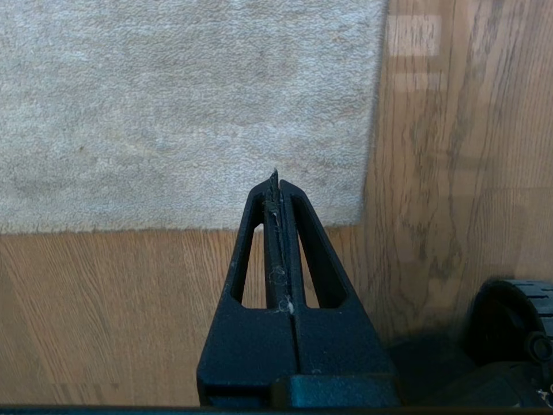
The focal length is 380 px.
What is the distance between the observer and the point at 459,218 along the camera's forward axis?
0.50 meters

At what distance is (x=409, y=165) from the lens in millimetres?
473

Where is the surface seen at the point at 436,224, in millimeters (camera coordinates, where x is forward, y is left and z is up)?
(507, -209, -23)

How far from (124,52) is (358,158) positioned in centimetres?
28.9

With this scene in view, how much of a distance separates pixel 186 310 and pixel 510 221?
1.509 ft

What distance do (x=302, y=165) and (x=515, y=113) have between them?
0.25 meters

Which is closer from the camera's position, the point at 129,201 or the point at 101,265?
the point at 129,201

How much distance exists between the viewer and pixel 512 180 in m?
0.49

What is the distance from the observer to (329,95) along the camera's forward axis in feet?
1.38

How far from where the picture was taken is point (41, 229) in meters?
0.47

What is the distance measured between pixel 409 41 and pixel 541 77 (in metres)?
0.16

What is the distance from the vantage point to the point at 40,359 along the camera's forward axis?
569 mm

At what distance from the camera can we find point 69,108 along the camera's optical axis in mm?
412

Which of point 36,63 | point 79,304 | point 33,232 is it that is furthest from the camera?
point 79,304

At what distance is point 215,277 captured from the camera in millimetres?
521

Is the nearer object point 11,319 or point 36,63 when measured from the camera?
point 36,63

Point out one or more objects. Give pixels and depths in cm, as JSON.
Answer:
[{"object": "rug", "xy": [116, 114], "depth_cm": 41.7}]

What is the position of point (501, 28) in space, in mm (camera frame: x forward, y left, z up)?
(417, -237, 190)
